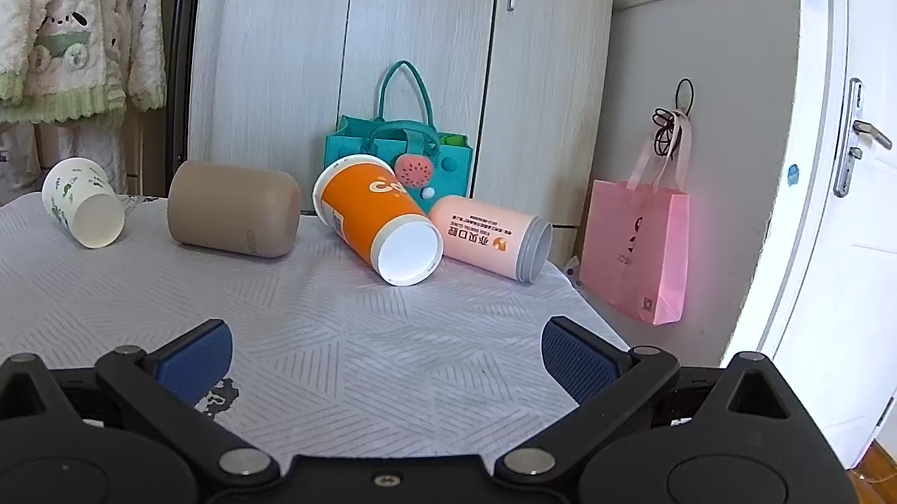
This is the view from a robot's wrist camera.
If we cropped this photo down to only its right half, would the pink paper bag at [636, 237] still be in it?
Yes
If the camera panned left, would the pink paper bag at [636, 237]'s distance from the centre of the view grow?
Yes
